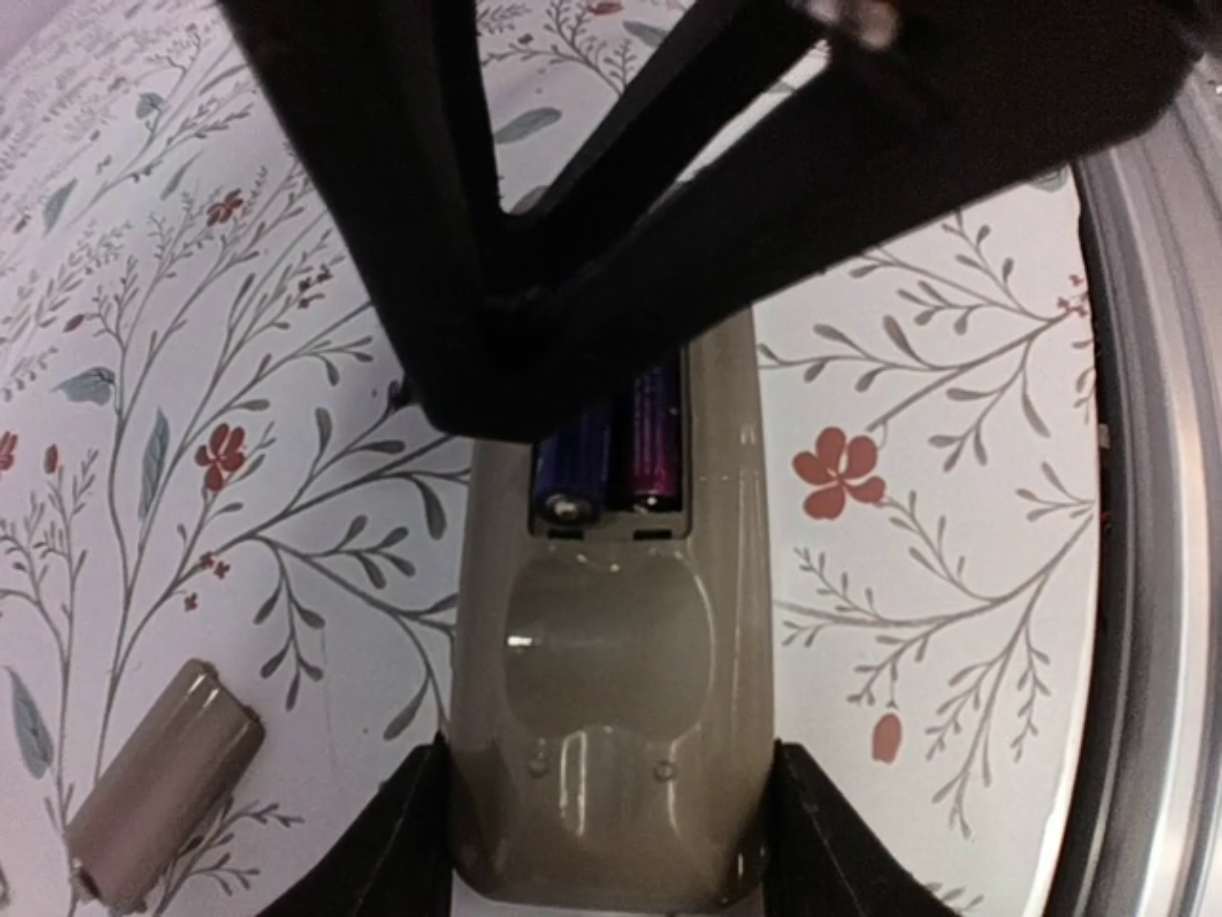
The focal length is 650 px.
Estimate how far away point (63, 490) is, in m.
0.131
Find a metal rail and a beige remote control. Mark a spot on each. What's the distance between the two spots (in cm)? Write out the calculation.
Metal rail: at (1165, 572), depth ≈ 10.2 cm
Beige remote control: at (611, 669), depth ≈ 8.5 cm
Gap in the image plane ≈ 11.9 cm
Depth gap = 10.2 - 8.5 = 1.7 cm
Straight-line distance = √(gap in the image plane² + depth gap²) = √(11.9² + 1.7²) = 12.0 cm
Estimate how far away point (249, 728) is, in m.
0.103
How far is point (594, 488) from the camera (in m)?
0.092
